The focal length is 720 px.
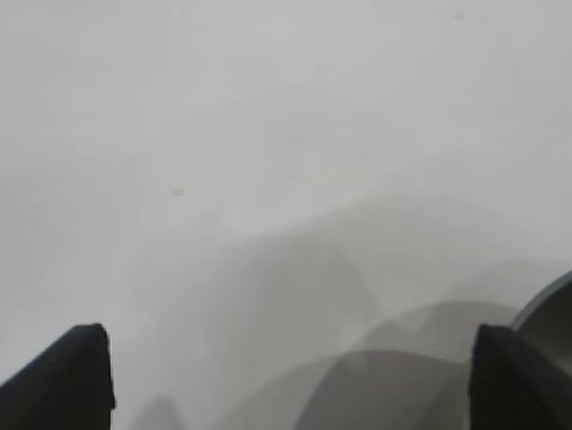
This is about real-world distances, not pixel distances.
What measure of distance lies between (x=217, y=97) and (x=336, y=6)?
0.109m

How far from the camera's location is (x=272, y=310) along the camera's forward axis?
0.976 ft

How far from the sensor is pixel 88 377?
4.27 inches

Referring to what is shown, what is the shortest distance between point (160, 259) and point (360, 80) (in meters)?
0.160

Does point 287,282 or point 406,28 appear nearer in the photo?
point 287,282

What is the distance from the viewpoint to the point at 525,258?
379mm

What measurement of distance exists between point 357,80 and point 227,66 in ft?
0.248

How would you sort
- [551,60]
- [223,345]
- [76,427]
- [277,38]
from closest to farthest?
[76,427] → [223,345] → [277,38] → [551,60]

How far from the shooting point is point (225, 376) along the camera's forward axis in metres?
0.275

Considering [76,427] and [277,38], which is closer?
[76,427]

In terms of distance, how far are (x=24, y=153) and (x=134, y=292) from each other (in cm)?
6.8

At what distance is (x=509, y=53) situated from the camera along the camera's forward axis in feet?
1.500

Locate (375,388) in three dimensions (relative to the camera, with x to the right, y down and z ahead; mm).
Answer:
(38, 73, 303)

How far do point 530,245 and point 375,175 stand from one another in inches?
3.84

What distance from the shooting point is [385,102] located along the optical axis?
385mm

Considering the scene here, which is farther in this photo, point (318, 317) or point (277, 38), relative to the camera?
point (277, 38)

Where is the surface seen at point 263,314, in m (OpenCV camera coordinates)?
(-0.009, 0.040, 0.294)

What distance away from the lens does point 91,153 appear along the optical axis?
0.957 ft

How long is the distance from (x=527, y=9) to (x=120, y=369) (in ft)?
1.234

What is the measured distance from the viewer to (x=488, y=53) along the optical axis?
1.467ft

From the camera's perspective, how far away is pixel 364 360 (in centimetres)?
30.7

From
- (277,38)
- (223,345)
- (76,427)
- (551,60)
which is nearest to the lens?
(76,427)

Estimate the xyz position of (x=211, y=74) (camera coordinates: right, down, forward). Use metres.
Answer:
(-0.035, -0.066, 0.339)
